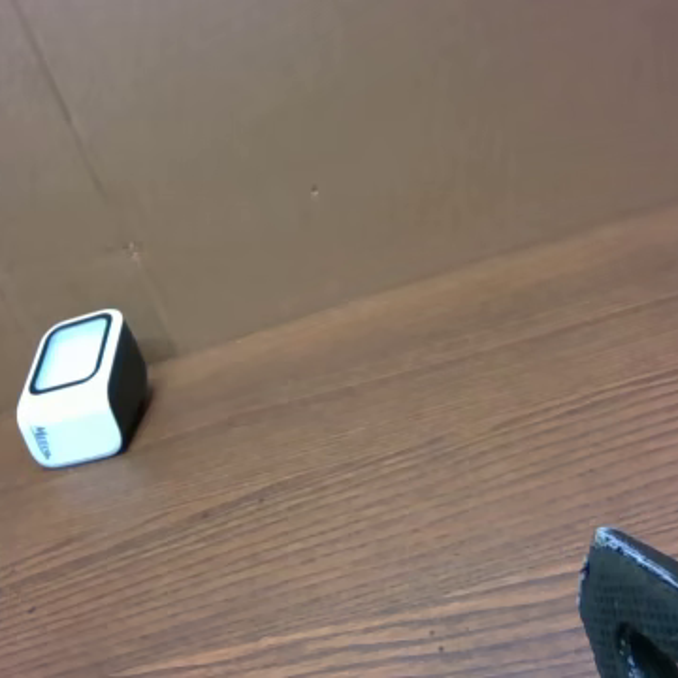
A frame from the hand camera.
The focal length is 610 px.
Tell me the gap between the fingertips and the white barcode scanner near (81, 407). Approximately 0.437 m.
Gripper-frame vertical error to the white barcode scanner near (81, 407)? Down by 0.189 m.
